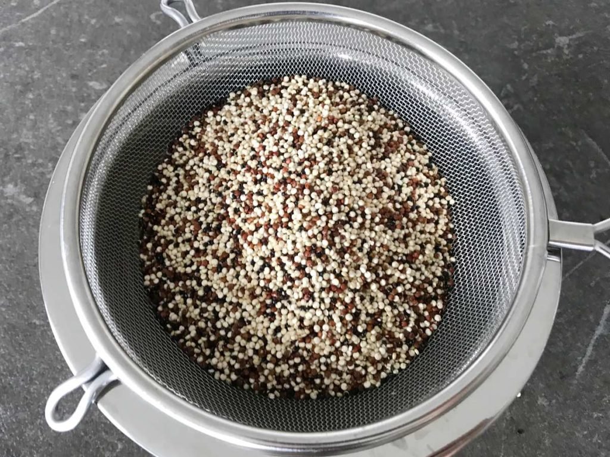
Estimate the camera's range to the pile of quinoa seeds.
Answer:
23.9 centimetres
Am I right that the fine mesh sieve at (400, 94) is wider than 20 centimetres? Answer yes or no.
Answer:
no
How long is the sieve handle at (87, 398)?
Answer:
2.2 centimetres
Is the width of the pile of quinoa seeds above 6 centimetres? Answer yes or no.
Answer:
yes
